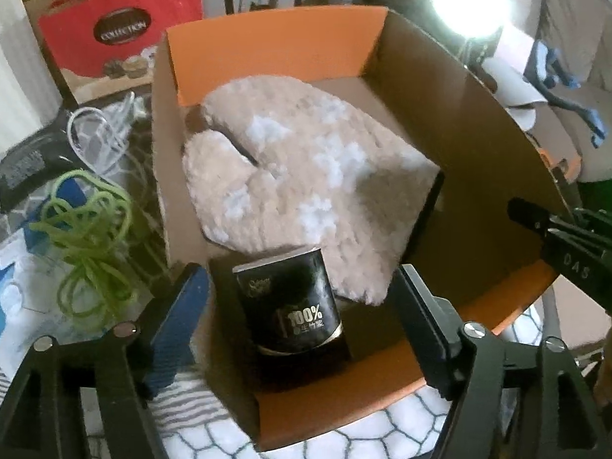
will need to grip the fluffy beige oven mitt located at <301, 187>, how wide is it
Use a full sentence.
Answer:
Edge to edge, the fluffy beige oven mitt located at <301, 187> spans 0.170 meters.
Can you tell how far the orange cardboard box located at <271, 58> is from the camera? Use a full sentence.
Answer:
The camera depth at the orange cardboard box located at <271, 58> is 0.286 meters.
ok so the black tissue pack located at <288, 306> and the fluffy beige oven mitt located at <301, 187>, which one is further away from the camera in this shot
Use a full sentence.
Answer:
Of the black tissue pack located at <288, 306> and the fluffy beige oven mitt located at <301, 187>, the one farther from the camera is the fluffy beige oven mitt.
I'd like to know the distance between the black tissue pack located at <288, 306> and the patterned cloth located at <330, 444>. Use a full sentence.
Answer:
From the black tissue pack located at <288, 306> to the patterned cloth located at <330, 444> it is 0.105 meters.
